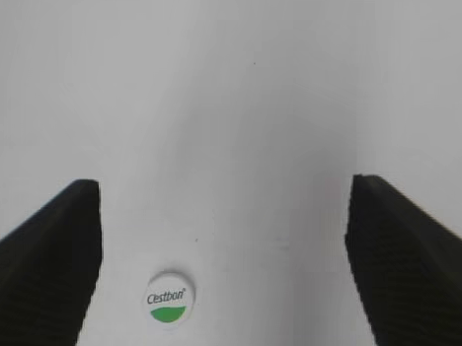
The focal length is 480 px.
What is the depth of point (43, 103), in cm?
32.2
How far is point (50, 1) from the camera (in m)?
0.338
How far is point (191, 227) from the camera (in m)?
0.310
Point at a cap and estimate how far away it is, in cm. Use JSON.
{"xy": [169, 296], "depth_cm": 30.0}
